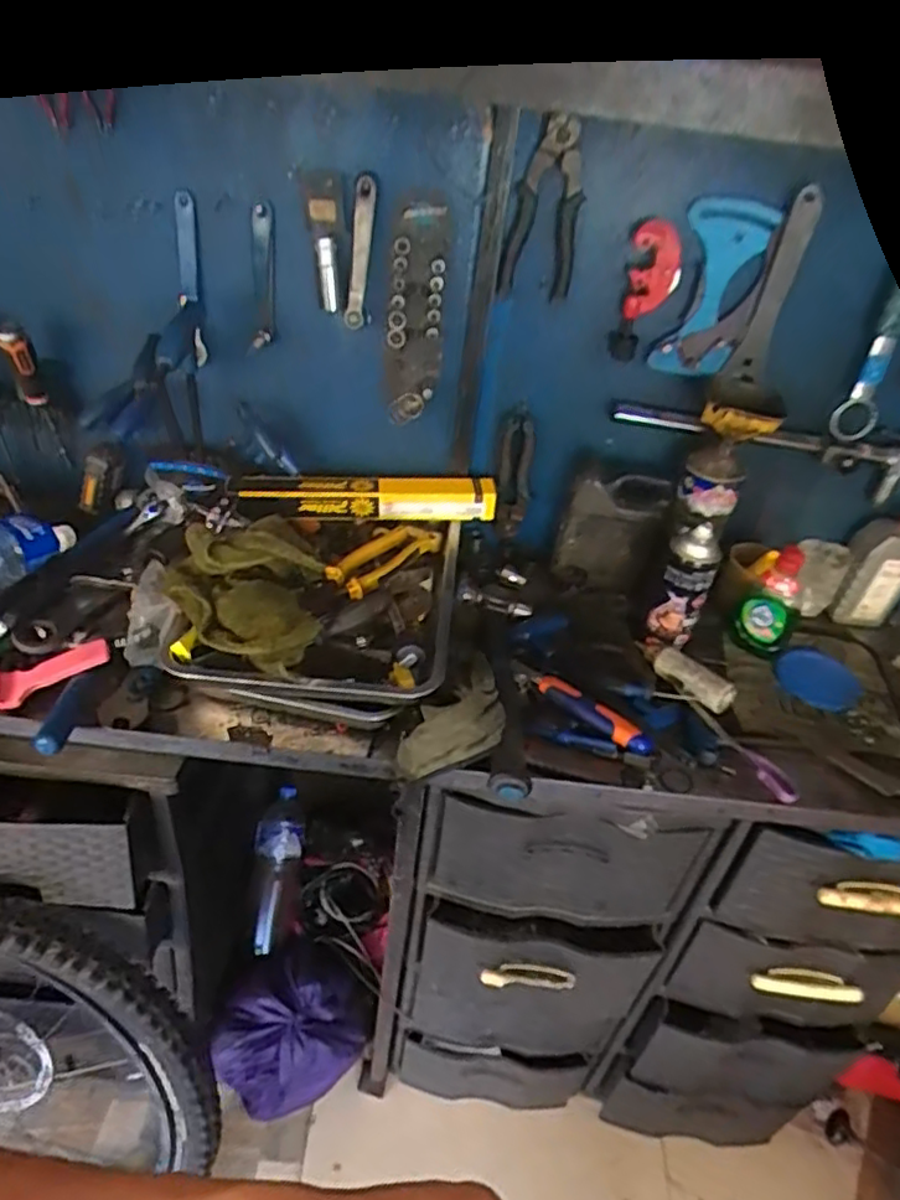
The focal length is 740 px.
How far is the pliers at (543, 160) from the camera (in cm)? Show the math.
Edge pixels: (579, 118), (550, 300)
Actual span across the view ≈ 20.1 cm
Span in pixels = √((579 − 550)² + (300 − 118)²) = 184 px
Depth = focal length × actual span / span in pixels = 740 × 20.1 / 184 = 80.8 cm
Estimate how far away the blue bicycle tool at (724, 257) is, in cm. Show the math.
Edge pixels: (740, 198), (690, 377)
Actual span across the view ≈ 21.4 cm
Span in pixels = √((740 − 690)² + (377 − 198)²) = 186 px
Depth = focal length × actual span / span in pixels = 740 × 21.4 / 186 = 85.1 cm
